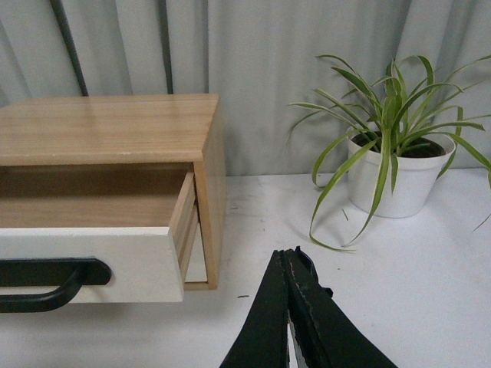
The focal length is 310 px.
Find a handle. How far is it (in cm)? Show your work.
Position in the image: (46, 280)
Opposite edges: (55, 258), (56, 308)
Size in the image = √((56 − 55)² + (308 − 258)²) = 50 px
True size ≈ 3.8 cm
Depth = focal length × true size ÷ size in the image = 310 × 3.8 ÷ 50 = 23.6 cm
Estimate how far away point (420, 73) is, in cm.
57.4
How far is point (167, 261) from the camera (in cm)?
23.8
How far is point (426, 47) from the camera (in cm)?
54.7
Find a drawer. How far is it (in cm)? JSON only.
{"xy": [100, 264], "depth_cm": 23.4}
